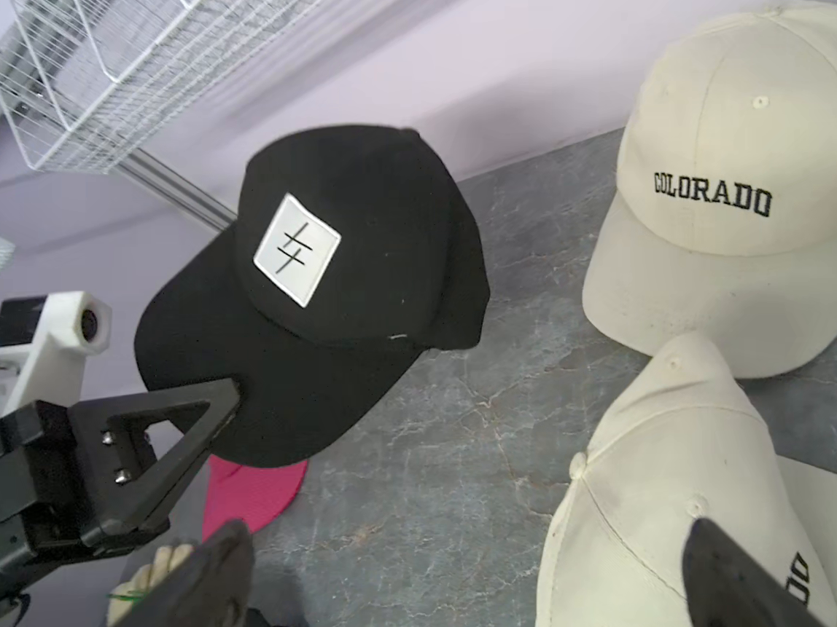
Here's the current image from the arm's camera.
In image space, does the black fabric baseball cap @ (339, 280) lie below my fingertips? no
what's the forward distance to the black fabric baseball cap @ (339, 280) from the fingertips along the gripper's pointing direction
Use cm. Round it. 18 cm
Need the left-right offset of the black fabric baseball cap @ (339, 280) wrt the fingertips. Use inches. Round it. left: 3 in
